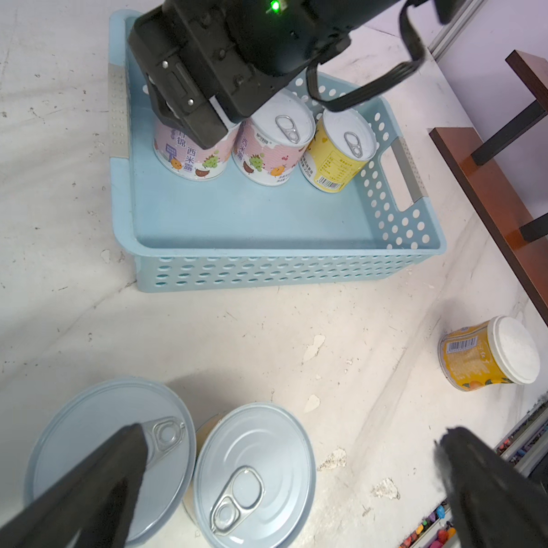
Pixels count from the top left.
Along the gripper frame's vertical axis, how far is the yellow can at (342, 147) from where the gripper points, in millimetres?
Shift 48 mm up.
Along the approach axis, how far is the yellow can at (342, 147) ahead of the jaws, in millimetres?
Estimated 297 mm.
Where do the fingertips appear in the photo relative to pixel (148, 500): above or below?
In the photo, the fingertips are above pixel (148, 500).
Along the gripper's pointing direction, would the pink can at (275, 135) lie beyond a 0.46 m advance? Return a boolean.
False
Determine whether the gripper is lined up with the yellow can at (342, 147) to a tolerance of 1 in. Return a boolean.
False
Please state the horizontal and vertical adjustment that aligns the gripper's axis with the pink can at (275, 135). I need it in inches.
It's 0.8 in left and 2.4 in up.
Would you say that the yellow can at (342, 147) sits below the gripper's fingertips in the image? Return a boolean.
False.
